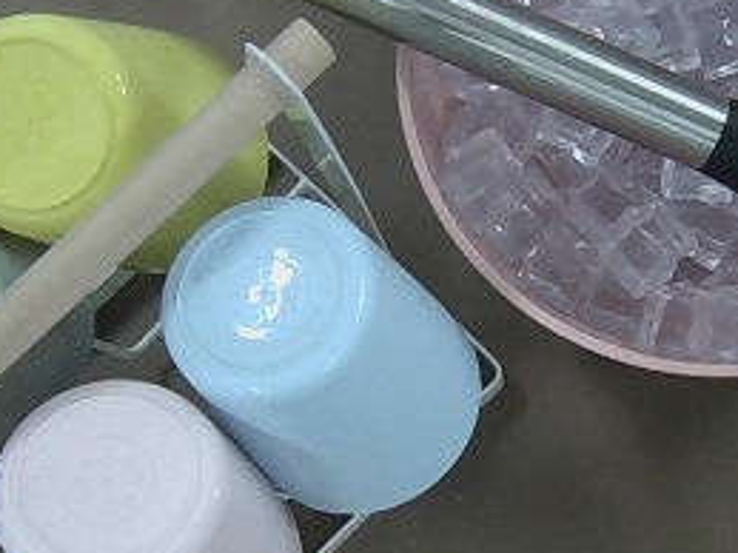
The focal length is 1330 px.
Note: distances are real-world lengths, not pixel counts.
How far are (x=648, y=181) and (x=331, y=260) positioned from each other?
0.488ft

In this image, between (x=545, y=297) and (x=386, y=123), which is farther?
(x=386, y=123)

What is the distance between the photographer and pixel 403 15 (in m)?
0.400

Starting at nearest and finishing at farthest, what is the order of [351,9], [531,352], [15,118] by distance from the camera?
[15,118] → [351,9] → [531,352]

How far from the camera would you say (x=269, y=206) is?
0.351 m

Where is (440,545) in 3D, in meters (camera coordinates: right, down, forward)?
(0.025, 0.097, 0.473)

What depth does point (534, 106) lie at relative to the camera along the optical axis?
0.449 meters

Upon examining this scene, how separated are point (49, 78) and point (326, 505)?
5.40 inches

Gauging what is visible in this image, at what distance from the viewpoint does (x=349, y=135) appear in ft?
1.714

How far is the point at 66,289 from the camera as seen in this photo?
33.5 centimetres

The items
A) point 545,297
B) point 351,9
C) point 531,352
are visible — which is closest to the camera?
point 351,9

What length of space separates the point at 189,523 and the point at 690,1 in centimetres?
24.5

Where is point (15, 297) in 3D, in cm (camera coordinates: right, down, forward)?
(-8.3, 0.6, 33.4)

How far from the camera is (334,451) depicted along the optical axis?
1.172 ft

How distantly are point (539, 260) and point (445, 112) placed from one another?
5.8 centimetres

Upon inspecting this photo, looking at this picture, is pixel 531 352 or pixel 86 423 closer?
pixel 86 423

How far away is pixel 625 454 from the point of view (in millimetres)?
472

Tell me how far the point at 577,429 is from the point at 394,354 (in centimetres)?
15.1

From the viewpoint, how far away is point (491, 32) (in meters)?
0.400

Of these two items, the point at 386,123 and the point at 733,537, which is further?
the point at 386,123

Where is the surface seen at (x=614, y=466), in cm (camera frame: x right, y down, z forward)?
(8.8, 6.8, 47.1)

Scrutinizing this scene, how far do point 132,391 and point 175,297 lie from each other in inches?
1.02

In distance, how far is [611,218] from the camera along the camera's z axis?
0.443m
